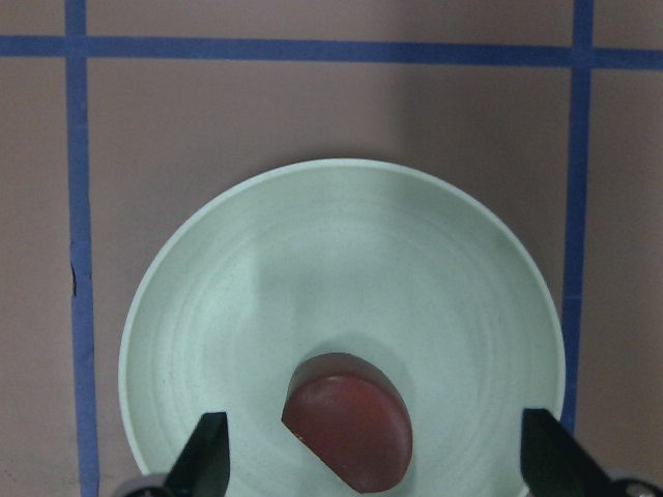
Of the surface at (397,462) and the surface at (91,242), the surface at (91,242) is lower.
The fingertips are 8.1cm off the table.
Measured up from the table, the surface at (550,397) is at 2.3cm.
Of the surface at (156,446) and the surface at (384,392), the surface at (384,392) is higher.
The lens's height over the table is 23.6cm.
